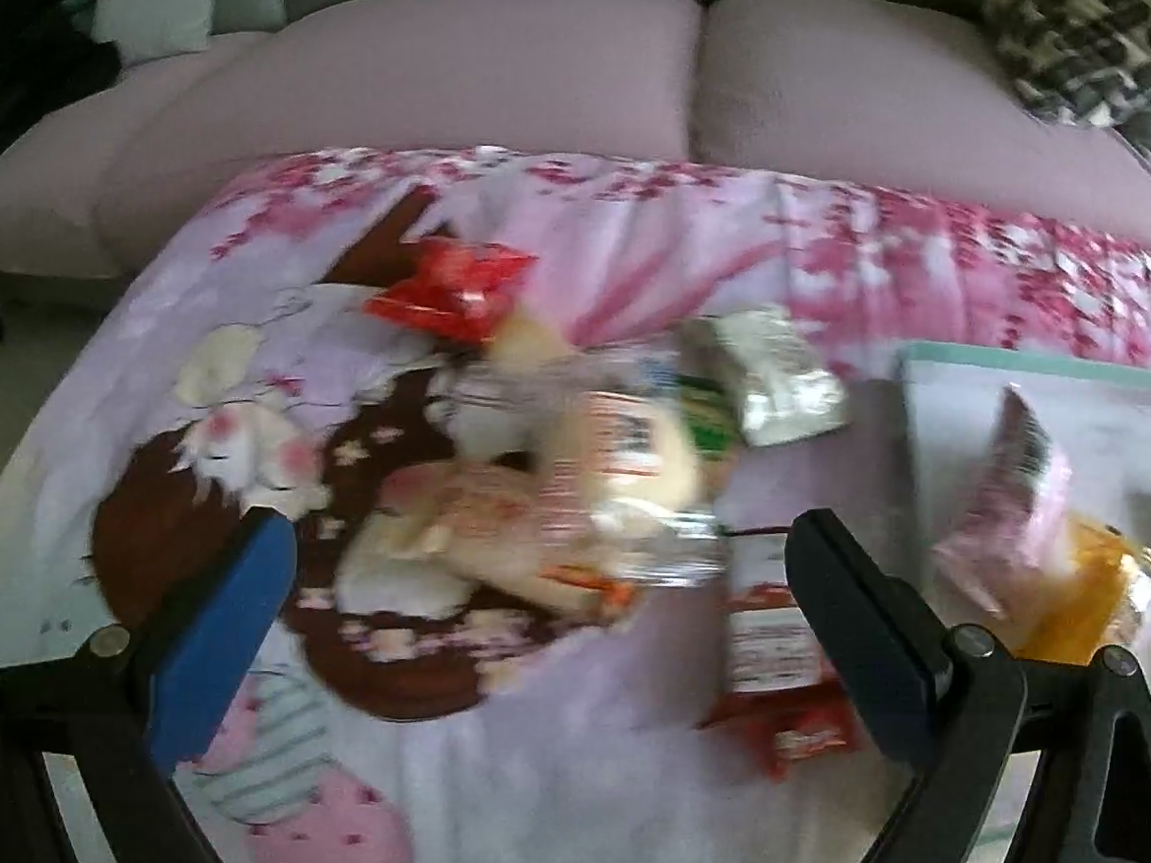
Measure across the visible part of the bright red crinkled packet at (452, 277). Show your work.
Real size: about 5.0 cm
Edges: (431, 336), (466, 243)
Size in the image = sqrt((466 - 431)^2 + (336 - 243)^2) = 99 px
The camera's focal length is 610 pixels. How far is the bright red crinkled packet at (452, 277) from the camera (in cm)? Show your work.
Depth = focal length * real size / size in the image = 610 * 5.0 / 99 = 30.8 cm
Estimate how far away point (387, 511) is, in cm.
27.1
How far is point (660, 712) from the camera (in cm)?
19.7
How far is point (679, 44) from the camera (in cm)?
68.4
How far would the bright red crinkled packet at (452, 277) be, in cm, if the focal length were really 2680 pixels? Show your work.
Depth = focal length * real size / size in the image = 2680 * 5.0 / 99 = 135.4 cm
